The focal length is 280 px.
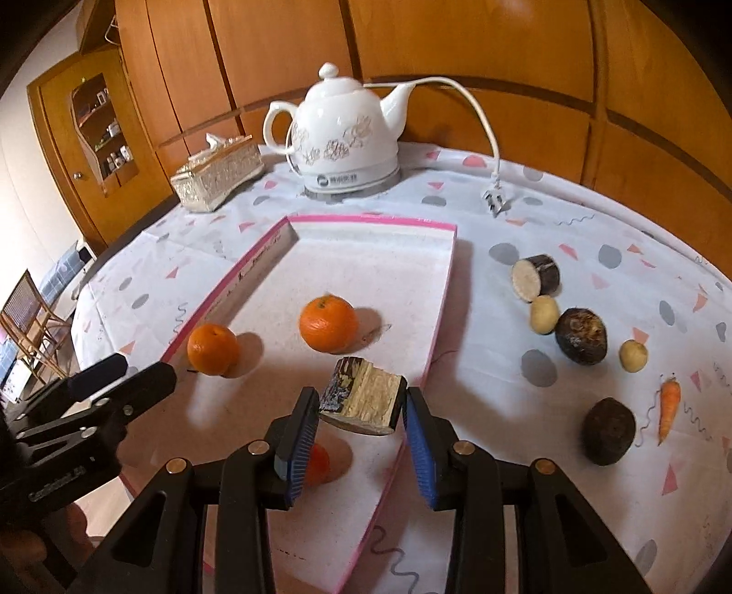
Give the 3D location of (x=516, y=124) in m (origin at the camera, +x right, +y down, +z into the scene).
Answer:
(0.226, -0.280, 0.285)

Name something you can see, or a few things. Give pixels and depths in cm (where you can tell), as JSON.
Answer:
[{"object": "carrot", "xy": [669, 407]}, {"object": "small red fruit", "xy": [318, 464], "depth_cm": 12.9}, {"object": "cut chunk", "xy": [364, 402], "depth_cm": 10.3}]

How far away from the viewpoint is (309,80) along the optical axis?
0.39m

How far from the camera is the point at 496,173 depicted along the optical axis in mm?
269

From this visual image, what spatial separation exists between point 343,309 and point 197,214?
0.47m

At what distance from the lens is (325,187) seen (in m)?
0.36

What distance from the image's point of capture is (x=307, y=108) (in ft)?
0.96

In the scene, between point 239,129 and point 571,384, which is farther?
point 239,129

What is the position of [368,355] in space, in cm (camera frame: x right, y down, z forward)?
(0.6, 2.5, 19.2)

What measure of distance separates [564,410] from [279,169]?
0.60 meters

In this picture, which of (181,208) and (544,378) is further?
(181,208)

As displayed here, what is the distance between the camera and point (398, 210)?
0.32 m

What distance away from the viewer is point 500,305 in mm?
203

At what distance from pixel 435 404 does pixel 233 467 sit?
5.00 inches

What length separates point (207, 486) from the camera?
62 millimetres

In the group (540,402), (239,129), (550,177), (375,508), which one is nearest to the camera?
(375,508)

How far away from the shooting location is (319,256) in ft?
0.91

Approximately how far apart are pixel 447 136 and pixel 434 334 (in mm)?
370
